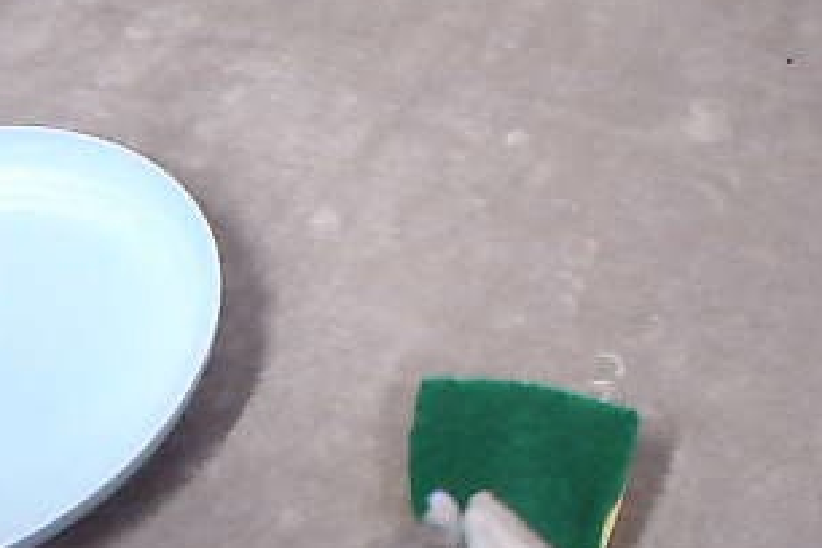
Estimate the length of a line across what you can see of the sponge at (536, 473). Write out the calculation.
Actual size: about 6.4 cm
Edge pixels: (409, 437), (623, 498)
Size in the image = sqrt((623 - 409)^2 + (498 - 437)^2) = 223 px
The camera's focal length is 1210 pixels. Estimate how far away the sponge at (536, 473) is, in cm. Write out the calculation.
Distance from the camera = focal length * actual size / size in the image = 1210 * 6.4 / 223 = 34.7 cm
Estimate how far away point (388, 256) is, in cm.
44.4
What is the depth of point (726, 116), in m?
0.485
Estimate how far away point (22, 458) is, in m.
0.388
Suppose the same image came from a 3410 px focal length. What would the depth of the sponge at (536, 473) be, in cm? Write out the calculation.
Distance from the camera = focal length * actual size / size in the image = 3410 * 6.4 / 223 = 97.9 cm
